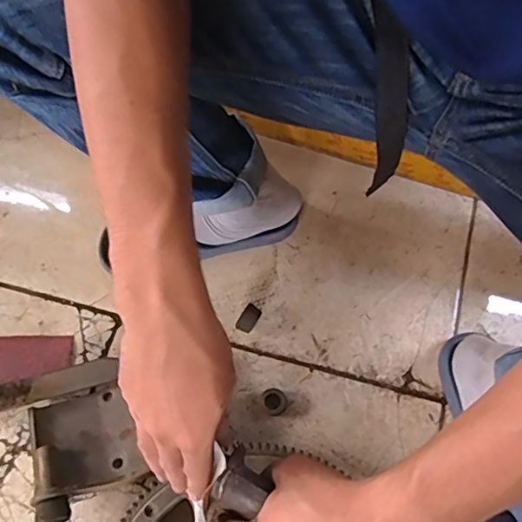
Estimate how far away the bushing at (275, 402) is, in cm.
62.2
